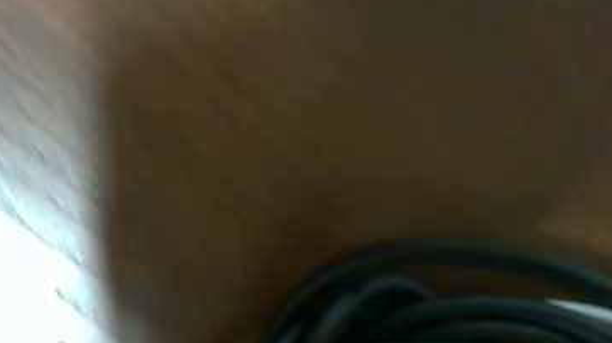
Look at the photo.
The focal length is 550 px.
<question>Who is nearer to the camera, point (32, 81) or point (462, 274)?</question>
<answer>Point (32, 81)</answer>
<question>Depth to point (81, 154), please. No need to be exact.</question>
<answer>9 cm</answer>
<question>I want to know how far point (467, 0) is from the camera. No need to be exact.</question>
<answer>10 cm</answer>
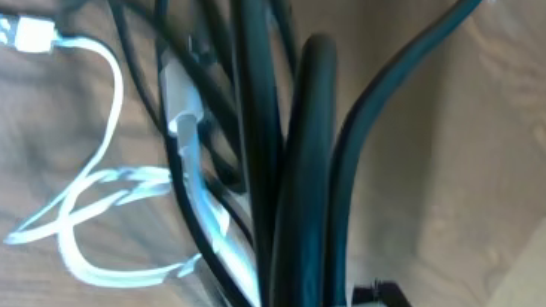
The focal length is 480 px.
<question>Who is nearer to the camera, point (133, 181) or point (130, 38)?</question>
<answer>Point (130, 38)</answer>
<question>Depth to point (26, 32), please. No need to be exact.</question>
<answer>23 cm</answer>
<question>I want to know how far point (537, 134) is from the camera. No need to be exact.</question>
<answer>61 cm</answer>
